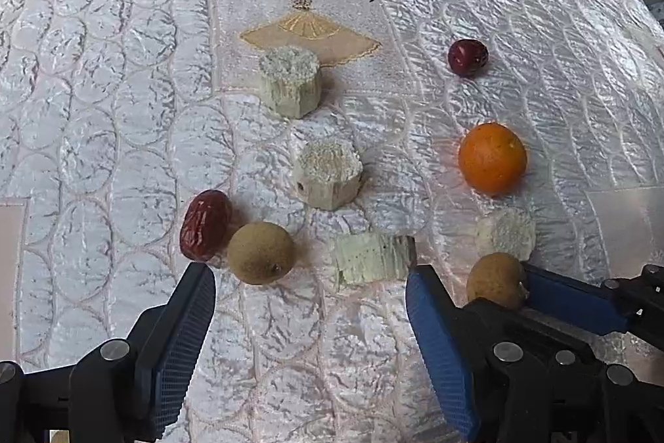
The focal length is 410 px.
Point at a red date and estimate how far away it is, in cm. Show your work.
Location: (206, 220)
Endpoints: (184, 219), (226, 231)
Apparent size = sqrt((226 - 184)^2 + (231 - 219)^2) = 44 px
True size ≈ 1.7 cm
Depth = focal length * true size / apparent size = 410 * 1.7 / 44 = 15.8 cm
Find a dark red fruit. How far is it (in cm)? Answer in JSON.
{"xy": [469, 54], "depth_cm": 20.6}
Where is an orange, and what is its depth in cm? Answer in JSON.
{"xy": [490, 158], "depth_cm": 17.0}
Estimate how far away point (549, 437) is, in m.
0.05
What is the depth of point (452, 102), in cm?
21.0
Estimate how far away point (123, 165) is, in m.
0.17
